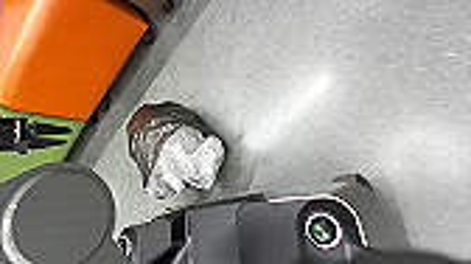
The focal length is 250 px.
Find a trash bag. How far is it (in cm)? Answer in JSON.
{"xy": [175, 144], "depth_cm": 75.1}
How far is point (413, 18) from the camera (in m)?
0.619
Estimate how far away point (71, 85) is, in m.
1.089
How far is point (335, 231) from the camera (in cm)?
38.4
